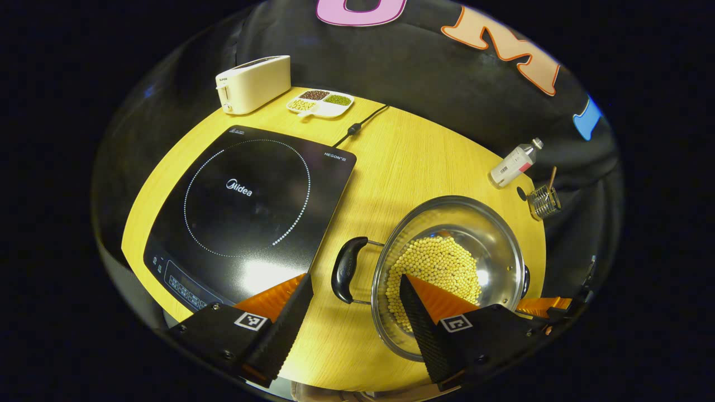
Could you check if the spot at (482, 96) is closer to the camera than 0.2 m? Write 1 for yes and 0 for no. 0
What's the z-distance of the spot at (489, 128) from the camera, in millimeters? 399 mm, roughly.
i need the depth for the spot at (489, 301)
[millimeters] Around 205 mm.
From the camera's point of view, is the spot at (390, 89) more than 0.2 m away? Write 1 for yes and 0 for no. 1
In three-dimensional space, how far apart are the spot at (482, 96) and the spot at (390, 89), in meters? ~0.278 m
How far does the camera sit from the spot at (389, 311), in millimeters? About 196 mm from the camera.
